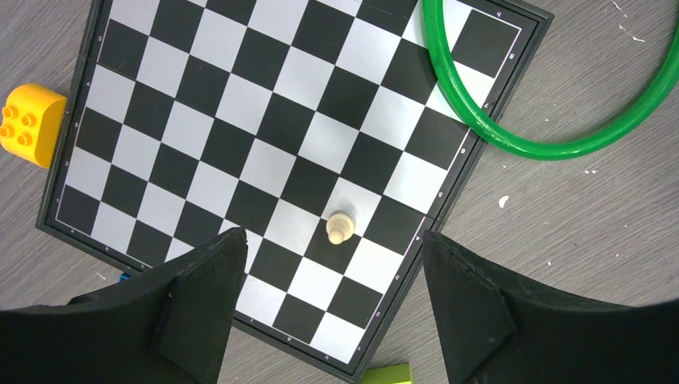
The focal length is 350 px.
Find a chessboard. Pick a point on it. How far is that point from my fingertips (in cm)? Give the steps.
Where the fingertips would meet: pixel (332, 235), depth ≈ 14.9 cm
Chessboard: pixel (260, 119), depth ≈ 26.3 cm
Forward = object depth − fingertip depth = 26.3 − 14.9 = 11.4 cm
Right of the fingertips ≈ -5.7 cm
Down from the fingertips ≈ -7.4 cm
Straight-line distance = √(forward² + right² + down²) = √(11.4² + (-5.7)² + (-7.4)²) = 14.7 cm
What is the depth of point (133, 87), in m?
0.27
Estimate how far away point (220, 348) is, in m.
0.12
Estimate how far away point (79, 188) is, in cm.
29.4
